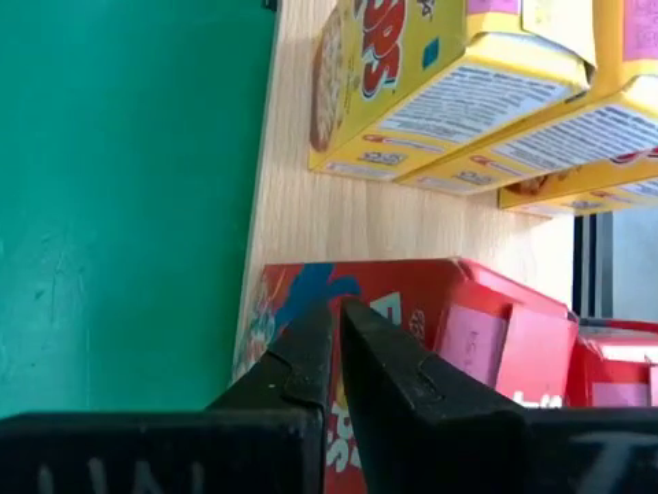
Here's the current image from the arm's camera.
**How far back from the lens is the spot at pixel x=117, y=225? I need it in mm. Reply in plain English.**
The spot at pixel x=117, y=225 sits about 222 mm away.

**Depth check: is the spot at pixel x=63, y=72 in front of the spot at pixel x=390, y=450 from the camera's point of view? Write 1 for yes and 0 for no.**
0

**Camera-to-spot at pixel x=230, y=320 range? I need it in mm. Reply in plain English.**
239 mm or so.

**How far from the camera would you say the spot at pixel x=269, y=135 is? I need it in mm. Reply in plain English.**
The camera is 212 mm from the spot at pixel x=269, y=135.

